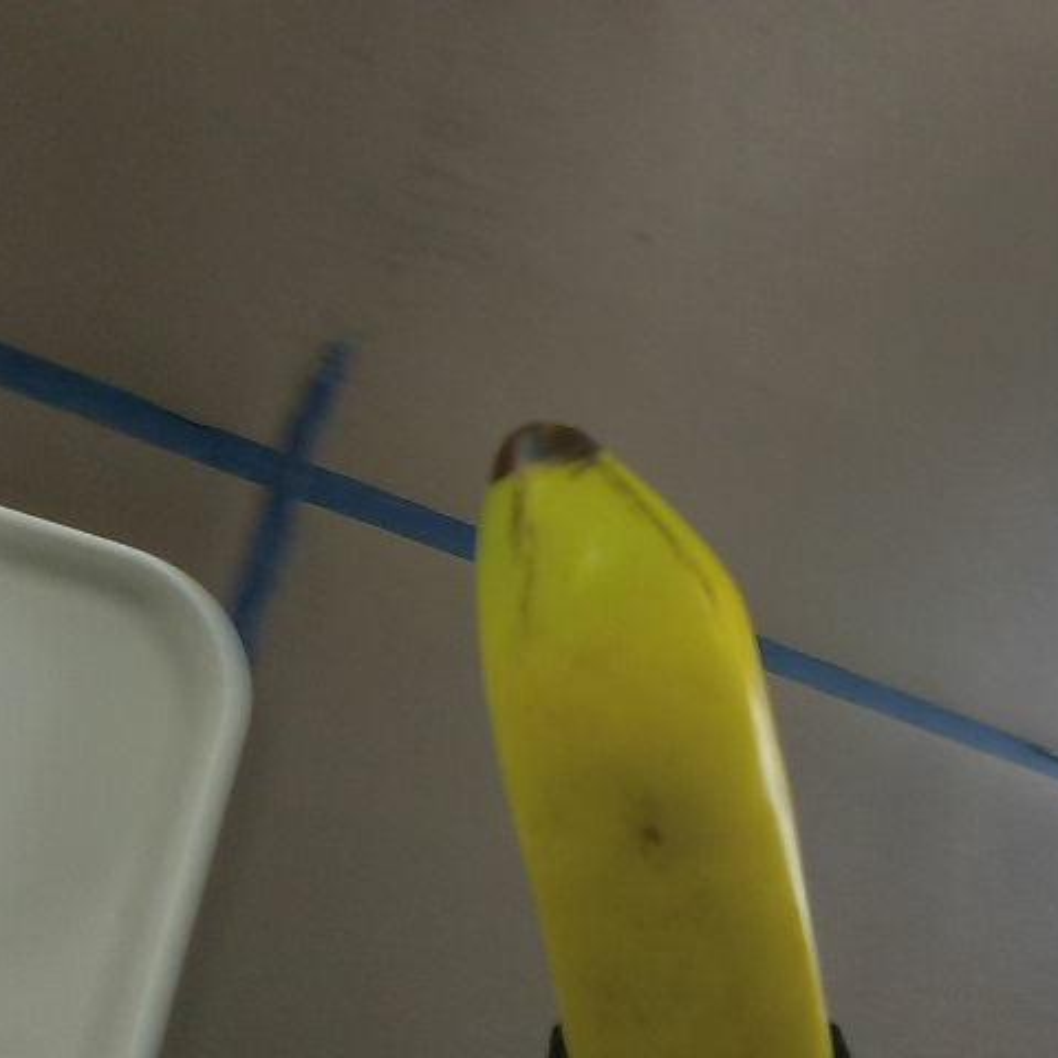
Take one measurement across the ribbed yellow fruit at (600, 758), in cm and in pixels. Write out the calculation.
True size ≈ 3.0 cm
Edge pixels: (506, 779), (770, 721)
Apparent size = sqrt((770 - 506)^2 + (779 - 721)^2) = 270 px
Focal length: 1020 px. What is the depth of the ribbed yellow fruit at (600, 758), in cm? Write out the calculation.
Depth = focal length * true size / apparent size = 1020 * 3.0 / 270 = 11.3 cm
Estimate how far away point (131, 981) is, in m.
0.24
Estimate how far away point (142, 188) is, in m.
0.25
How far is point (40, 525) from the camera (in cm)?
23.4
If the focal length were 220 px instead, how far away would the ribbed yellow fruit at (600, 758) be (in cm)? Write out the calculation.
Depth = focal length * true size / apparent size = 220 * 3.0 / 270 = 2.4 cm
